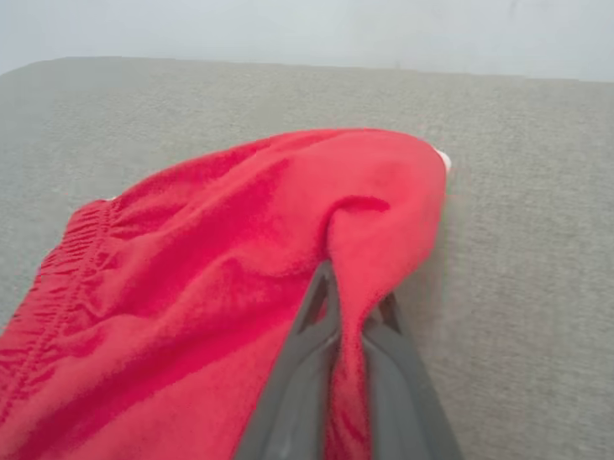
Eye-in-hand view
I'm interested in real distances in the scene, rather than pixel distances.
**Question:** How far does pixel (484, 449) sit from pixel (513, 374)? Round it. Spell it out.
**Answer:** Three centimetres.

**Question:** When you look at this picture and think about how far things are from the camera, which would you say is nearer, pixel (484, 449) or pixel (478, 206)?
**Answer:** Pixel (484, 449).

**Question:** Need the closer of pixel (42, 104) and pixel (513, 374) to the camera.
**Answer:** Pixel (513, 374).

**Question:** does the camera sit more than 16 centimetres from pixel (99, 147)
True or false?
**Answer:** True.

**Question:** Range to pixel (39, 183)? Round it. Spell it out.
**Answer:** Twenty-nine centimetres.

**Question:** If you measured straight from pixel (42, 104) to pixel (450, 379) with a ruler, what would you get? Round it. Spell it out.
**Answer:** Forty-one centimetres.

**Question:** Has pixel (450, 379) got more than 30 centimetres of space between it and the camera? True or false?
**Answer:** False.

